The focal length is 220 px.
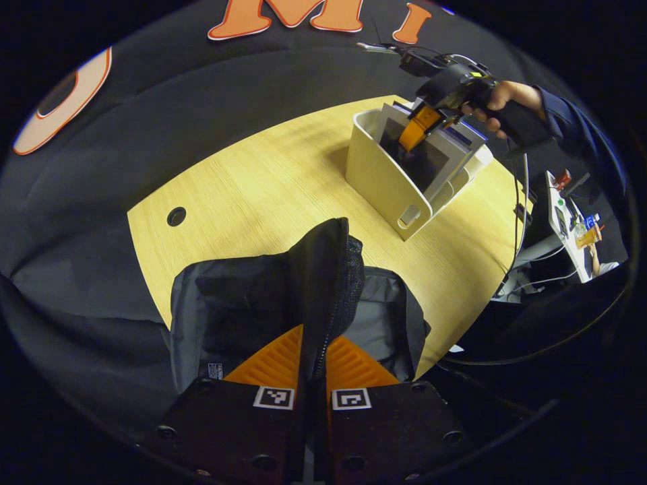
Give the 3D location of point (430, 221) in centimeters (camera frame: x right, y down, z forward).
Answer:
(25.5, -5.6, 46.8)

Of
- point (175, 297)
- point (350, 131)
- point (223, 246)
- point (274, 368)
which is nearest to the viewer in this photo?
point (274, 368)

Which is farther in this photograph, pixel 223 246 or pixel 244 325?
pixel 223 246

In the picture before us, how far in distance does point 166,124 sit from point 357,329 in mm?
615

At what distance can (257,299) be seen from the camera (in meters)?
0.33

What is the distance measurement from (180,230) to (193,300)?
8.42 inches

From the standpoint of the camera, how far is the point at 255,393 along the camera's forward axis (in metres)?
0.06

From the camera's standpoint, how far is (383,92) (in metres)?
0.66

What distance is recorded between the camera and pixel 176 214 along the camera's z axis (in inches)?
17.32

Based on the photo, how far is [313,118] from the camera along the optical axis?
23.52 inches

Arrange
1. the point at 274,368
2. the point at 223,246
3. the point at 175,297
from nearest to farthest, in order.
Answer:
the point at 274,368 → the point at 175,297 → the point at 223,246

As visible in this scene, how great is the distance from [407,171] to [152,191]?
2.107ft

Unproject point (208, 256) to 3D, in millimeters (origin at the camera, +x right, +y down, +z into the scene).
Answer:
(-240, 32, 406)

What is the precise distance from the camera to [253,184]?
482mm

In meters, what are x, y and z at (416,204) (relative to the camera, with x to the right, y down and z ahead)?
(0.158, -0.073, 0.335)

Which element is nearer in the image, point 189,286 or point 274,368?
point 274,368

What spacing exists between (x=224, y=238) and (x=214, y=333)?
22.6 centimetres

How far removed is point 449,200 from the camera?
0.36m

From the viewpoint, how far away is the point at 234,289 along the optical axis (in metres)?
0.33

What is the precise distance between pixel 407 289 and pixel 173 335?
16.99 inches

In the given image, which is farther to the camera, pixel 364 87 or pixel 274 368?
pixel 364 87

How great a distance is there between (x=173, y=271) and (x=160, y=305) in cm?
9.3

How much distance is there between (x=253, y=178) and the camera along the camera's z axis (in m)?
0.49
